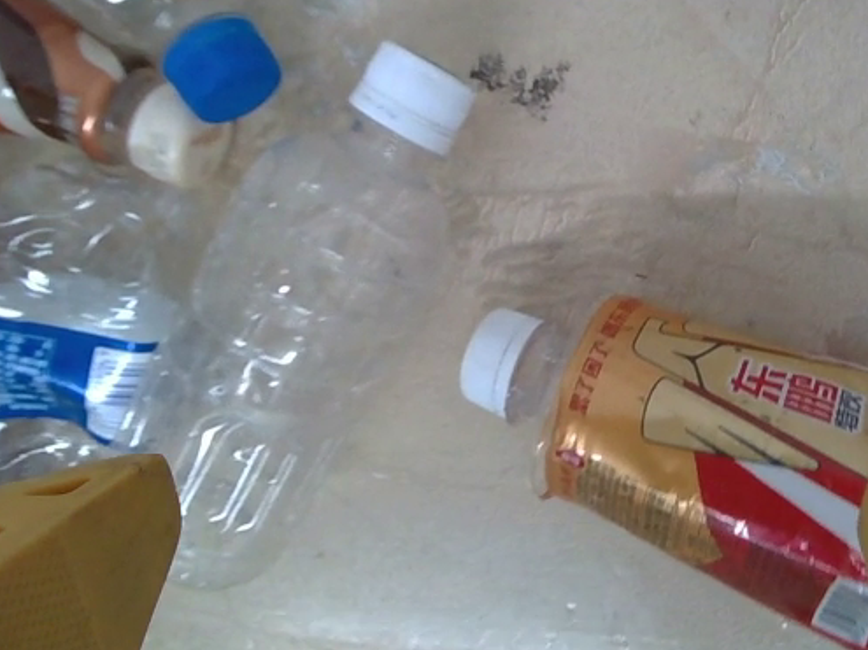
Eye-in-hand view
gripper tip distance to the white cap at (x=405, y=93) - 5in.
